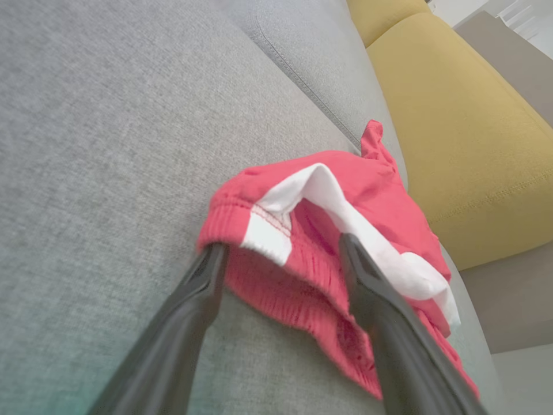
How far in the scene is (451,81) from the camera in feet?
2.642

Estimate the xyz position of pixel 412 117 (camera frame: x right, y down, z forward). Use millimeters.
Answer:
(402, -264, 830)

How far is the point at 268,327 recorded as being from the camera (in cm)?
13.0

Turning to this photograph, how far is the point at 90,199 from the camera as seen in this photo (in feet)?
0.312

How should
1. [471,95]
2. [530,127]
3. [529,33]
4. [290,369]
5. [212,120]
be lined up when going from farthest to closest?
[529,33] > [471,95] > [530,127] > [212,120] > [290,369]

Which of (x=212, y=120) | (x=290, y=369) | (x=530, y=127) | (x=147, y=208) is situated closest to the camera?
(x=147, y=208)

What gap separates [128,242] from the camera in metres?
0.098

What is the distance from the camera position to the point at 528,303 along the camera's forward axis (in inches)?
25.63

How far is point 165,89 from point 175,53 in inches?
1.47

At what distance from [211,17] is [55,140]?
0.203 meters

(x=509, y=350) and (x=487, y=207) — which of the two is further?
(x=509, y=350)

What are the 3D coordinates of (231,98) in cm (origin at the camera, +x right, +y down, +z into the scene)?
(-3.0, -7.3, 19.4)

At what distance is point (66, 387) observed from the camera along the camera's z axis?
7.1 cm

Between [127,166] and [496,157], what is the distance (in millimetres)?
696

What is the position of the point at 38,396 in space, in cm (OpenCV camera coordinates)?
(-6.0, 4.8, 6.7)

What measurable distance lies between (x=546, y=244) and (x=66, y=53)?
985 mm

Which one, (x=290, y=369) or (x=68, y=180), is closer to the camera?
(x=68, y=180)

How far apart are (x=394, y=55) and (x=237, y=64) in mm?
1054

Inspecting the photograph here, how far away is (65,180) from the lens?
9.1 cm

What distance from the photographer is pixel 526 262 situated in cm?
70.2

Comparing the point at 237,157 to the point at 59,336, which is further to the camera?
the point at 237,157

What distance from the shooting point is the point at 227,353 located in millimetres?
110
